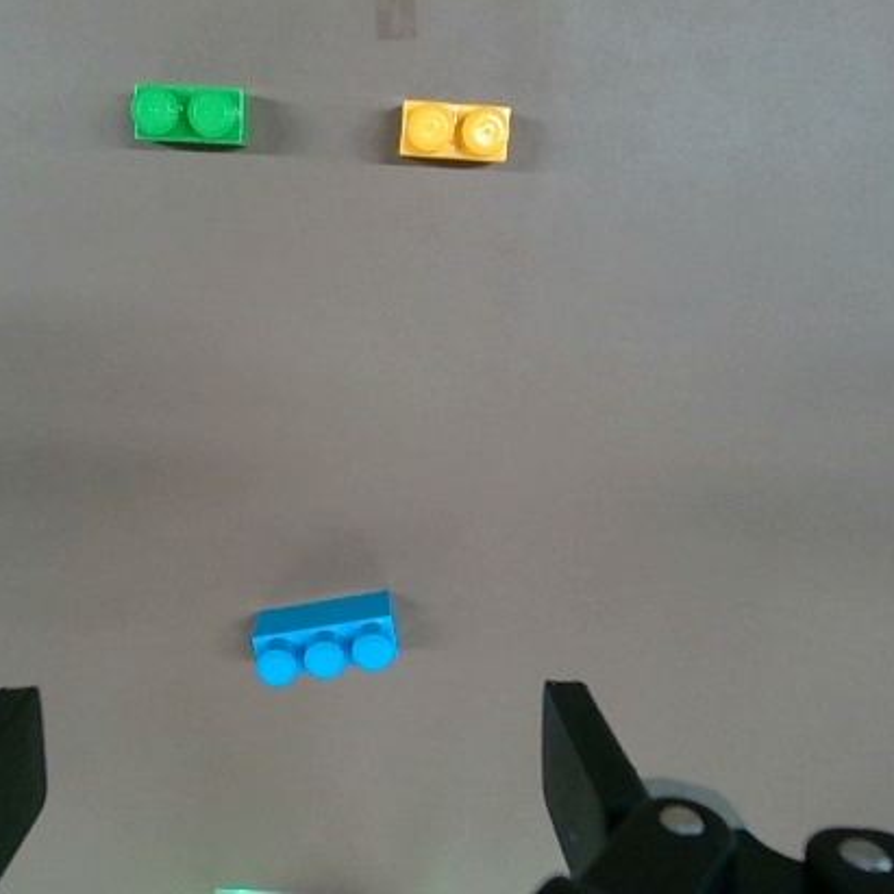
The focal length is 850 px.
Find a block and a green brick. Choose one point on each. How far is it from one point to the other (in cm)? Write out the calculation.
Block: at (316, 638), depth: about 55.8 cm
Green brick: at (172, 112), depth: about 46.8 cm
Gap in the image plane: about 32.9 cm
Depth gap = 55.8 - 46.8 = 9.0 cm
Straight-line distance = sqrt(gap in the image plane^2 + depth gap^2) = sqrt(32.9^2 + 9.0^2) = 34.1 cm
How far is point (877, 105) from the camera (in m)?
0.519
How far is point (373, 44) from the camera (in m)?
0.510
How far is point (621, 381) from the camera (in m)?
0.557
